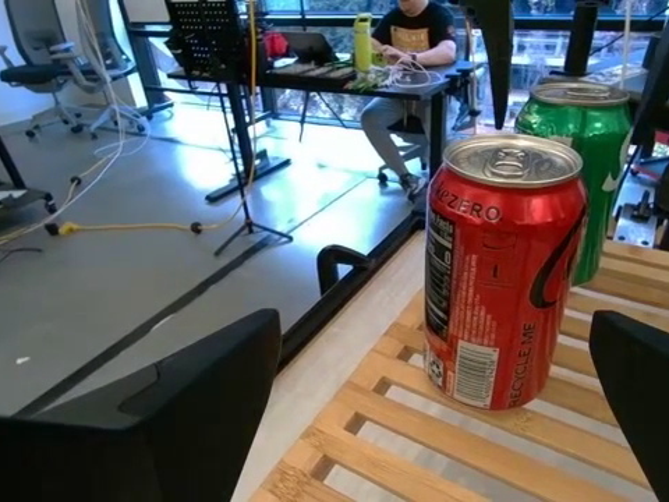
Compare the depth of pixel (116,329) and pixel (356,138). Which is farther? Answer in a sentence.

Of pixel (116,329) and pixel (356,138), the more distant from the viewpoint is pixel (356,138).

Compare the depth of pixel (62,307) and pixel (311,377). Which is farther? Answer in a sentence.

Of pixel (62,307) and pixel (311,377), the more distant from the viewpoint is pixel (62,307).

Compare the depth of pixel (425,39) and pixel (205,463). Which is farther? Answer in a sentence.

Of pixel (425,39) and pixel (205,463), the more distant from the viewpoint is pixel (425,39).

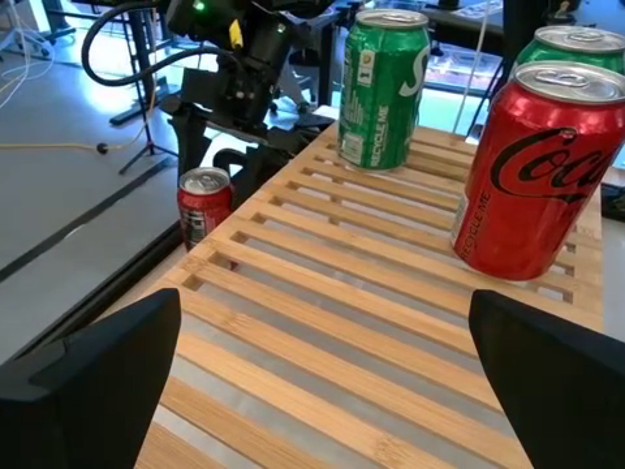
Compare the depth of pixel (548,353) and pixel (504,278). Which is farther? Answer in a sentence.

Of pixel (548,353) and pixel (504,278), the more distant from the viewpoint is pixel (504,278).

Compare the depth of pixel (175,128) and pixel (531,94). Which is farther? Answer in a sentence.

Of pixel (175,128) and pixel (531,94), the more distant from the viewpoint is pixel (175,128).

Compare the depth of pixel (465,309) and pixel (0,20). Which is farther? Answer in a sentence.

Of pixel (465,309) and pixel (0,20), the more distant from the viewpoint is pixel (0,20).

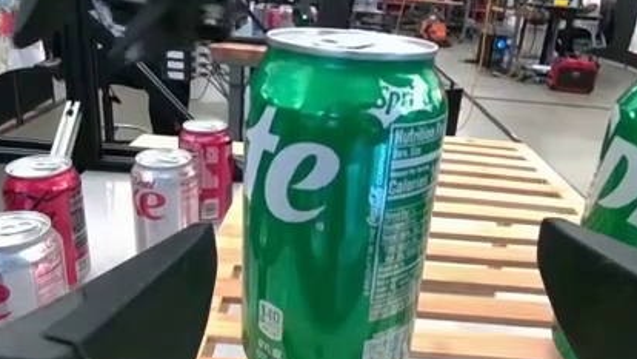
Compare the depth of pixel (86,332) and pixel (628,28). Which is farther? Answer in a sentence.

Of pixel (86,332) and pixel (628,28), the more distant from the viewpoint is pixel (628,28).

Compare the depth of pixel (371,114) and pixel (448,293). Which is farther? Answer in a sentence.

Of pixel (371,114) and pixel (448,293), the more distant from the viewpoint is pixel (448,293).

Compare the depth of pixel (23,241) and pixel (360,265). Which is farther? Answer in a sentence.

Of pixel (23,241) and pixel (360,265), the more distant from the viewpoint is pixel (23,241).

